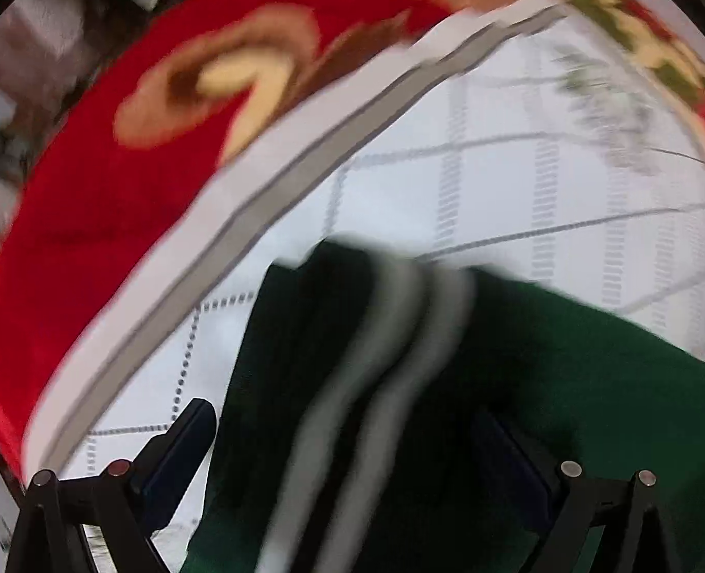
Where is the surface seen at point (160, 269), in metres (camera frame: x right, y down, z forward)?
(-0.106, -0.011, 0.151)

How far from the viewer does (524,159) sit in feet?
0.514

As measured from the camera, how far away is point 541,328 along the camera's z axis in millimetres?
106

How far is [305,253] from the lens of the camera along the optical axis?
0.151m

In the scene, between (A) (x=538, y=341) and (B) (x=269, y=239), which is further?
(B) (x=269, y=239)

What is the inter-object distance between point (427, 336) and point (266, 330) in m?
0.063

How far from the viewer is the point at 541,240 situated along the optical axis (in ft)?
0.481

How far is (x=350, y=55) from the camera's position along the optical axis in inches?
6.83

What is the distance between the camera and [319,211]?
154 millimetres

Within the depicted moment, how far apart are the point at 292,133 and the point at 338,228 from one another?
0.066m

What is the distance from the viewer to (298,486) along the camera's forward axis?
0.304ft

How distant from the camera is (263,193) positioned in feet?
0.514

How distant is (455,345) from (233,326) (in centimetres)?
10.2

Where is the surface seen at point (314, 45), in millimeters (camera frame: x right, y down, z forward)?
(-25, -174, 176)

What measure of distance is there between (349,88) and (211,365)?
179mm

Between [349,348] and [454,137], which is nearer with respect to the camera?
[349,348]

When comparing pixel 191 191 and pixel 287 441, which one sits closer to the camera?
pixel 287 441

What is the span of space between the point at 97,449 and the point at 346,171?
23.0cm

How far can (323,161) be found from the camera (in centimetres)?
15.9

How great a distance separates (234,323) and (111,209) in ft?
0.403

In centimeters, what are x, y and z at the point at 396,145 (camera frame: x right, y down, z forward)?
(2.5, -7.8, 16.0)
